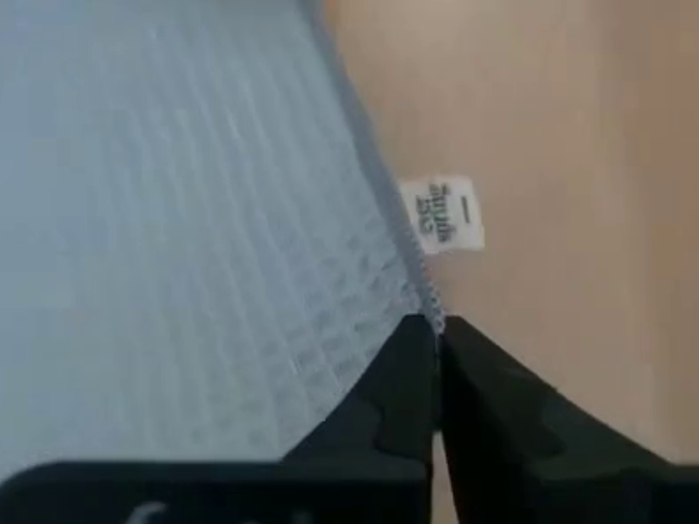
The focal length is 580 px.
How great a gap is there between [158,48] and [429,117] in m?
0.10

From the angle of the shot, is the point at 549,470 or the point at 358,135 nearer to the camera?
the point at 549,470

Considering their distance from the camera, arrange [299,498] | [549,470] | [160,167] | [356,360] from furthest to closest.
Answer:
[160,167] > [356,360] > [549,470] > [299,498]

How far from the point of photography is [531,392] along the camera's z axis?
0.243 ft

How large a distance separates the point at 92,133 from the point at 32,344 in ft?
0.23

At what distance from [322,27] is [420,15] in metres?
0.04

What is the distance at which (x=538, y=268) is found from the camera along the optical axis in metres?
0.17

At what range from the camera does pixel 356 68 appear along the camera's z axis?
0.634 feet

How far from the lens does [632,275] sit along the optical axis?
163 millimetres

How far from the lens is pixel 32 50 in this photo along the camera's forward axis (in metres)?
0.20

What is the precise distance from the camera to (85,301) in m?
0.17

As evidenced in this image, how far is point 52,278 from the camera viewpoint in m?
0.18

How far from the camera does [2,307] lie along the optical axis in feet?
0.57

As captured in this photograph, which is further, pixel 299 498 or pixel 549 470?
pixel 549 470

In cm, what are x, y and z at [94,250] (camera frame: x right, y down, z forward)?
(-7.8, -0.4, 17.9)

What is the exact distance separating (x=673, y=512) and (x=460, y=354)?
0.05m

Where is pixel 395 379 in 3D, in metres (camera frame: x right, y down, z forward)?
(0.006, 0.016, 0.080)

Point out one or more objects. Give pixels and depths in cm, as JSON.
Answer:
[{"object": "small white tag", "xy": [443, 216], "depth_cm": 17.2}]
